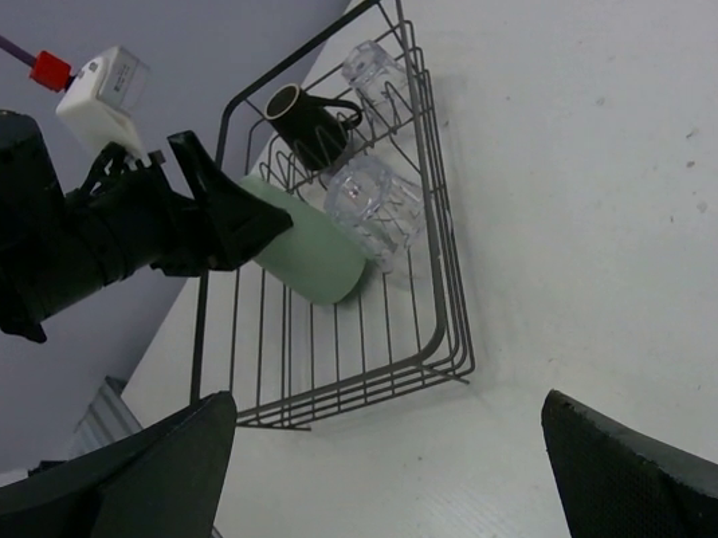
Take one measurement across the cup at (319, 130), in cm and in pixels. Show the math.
Real size ≈ 9.7 cm
Edges: (268, 104), (348, 145)
Apparent size = sqrt((348 - 268)^2 + (145 - 104)^2) = 90 px
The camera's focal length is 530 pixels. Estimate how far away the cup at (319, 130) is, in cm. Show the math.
Distance = focal length * real size / apparent size = 530 * 9.7 / 90 = 57.1 cm
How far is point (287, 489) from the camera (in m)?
0.511
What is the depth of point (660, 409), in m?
0.349
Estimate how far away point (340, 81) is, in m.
0.708
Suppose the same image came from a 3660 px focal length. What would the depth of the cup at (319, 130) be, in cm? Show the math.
Distance = focal length * real size / apparent size = 3660 * 9.7 / 90 = 394.5 cm
